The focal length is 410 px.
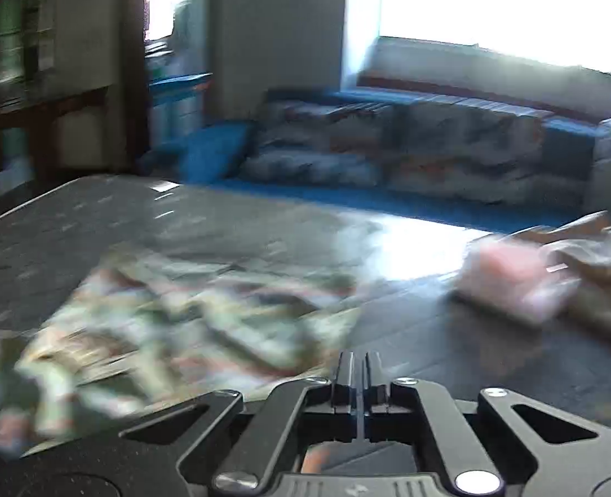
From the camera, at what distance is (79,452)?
0.06 meters

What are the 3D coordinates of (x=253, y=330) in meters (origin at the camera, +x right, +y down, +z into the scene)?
(-0.051, 0.078, 0.385)

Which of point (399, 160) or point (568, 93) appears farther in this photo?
point (568, 93)

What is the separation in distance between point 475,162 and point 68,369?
1711 mm

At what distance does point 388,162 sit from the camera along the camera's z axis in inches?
72.63

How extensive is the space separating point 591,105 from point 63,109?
3502 mm

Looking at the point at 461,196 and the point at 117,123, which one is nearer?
the point at 461,196

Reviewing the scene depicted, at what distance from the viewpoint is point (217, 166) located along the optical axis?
1.76 m

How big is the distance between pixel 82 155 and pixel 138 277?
115.12 inches

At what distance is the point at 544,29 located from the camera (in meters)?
2.06

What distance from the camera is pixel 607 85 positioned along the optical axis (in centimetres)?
191.4

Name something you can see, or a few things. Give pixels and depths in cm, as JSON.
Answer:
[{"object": "pink packet", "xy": [510, 288], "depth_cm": 38.0}, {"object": "garment", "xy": [147, 322], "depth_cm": 39.2}]

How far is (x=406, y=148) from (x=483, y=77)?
94.7cm

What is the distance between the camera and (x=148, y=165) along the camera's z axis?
158.3 centimetres

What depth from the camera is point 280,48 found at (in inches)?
79.69

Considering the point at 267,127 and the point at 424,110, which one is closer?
the point at 424,110

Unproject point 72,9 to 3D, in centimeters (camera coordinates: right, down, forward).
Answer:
(-183.9, -180.5, 236.1)

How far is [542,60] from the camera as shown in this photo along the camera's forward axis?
203.9 centimetres
